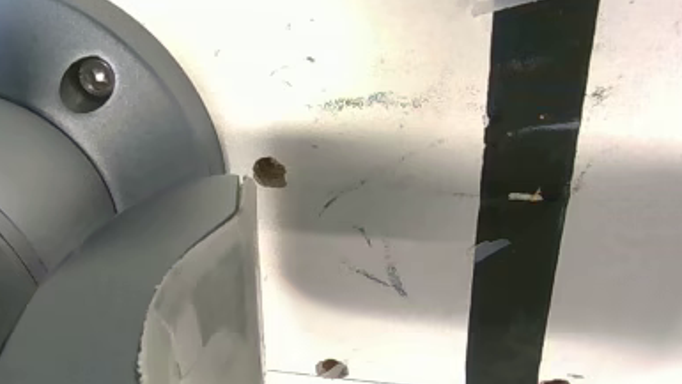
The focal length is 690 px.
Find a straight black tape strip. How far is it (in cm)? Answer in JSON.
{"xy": [542, 108], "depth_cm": 15.4}
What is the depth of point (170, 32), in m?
0.166
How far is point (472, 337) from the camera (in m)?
0.197
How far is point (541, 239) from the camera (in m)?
0.173
